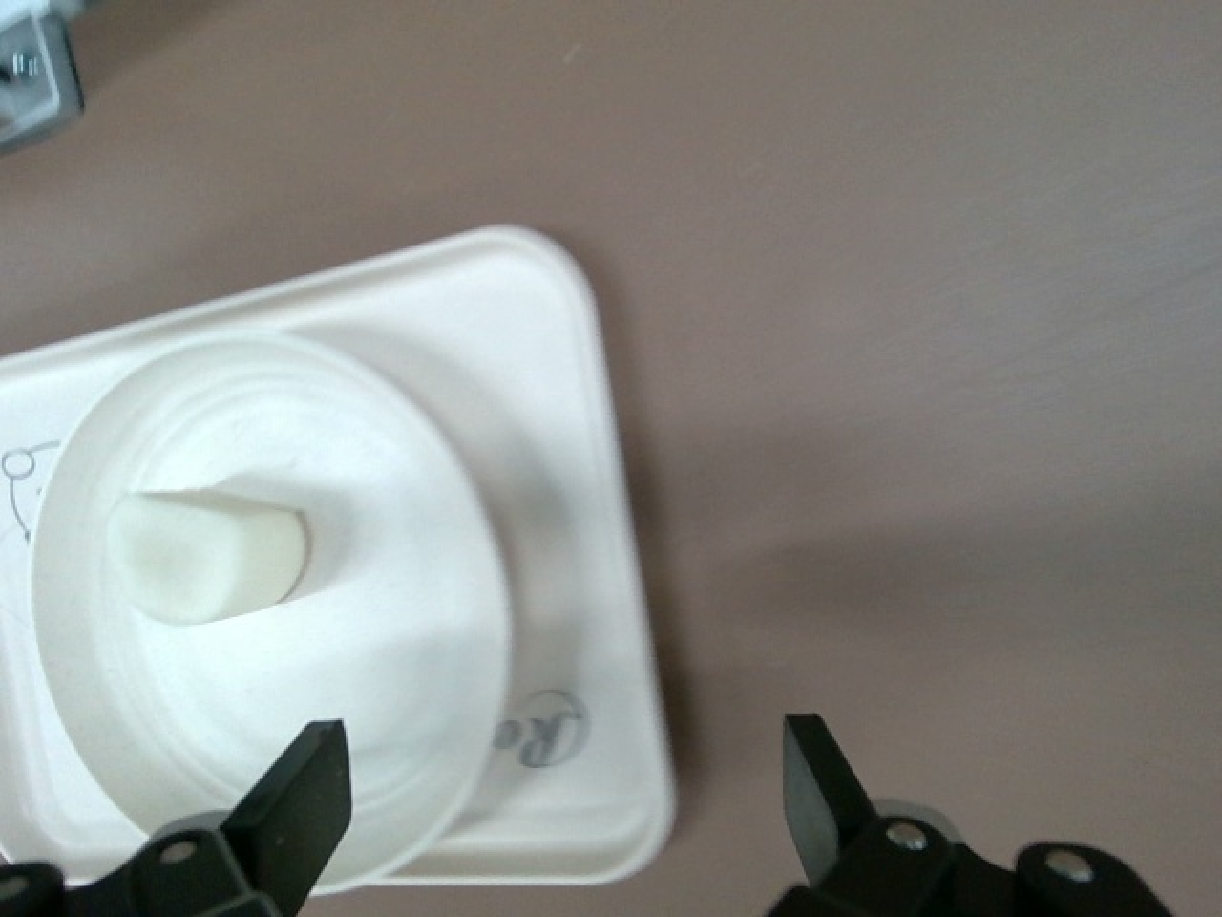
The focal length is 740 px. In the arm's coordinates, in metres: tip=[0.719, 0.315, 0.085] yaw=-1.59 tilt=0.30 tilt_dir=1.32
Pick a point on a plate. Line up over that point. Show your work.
Plate: pixel (382, 707)
Where the gripper would land: (660, 622)
Offset right in the image ≈ -0.104 m
Offset up in the image ≈ -0.037 m
Image right, in the arm's axes = (cos(yaw), sin(yaw)) = (cos(-1.59), sin(-1.59)) = (-0.019, -1.000)
Image up, in the arm's axes = (-sin(yaw), cos(yaw)) = (1.000, -0.019)
Move = offset right · image right + offset up · image up = -0.104 · (-0.019, -1.000) + (-0.037) · (1.000, -0.019) = (-0.035, 0.105) m
New position = tip + move = (0.719, 0.315) + (-0.035, 0.105) = (0.684, 0.420) m
Length of the move = √((-0.035)² + 0.105²) = 0.111 m
Already lined up (within 0.02 m)? 0.111 ≥ 0.02, so no
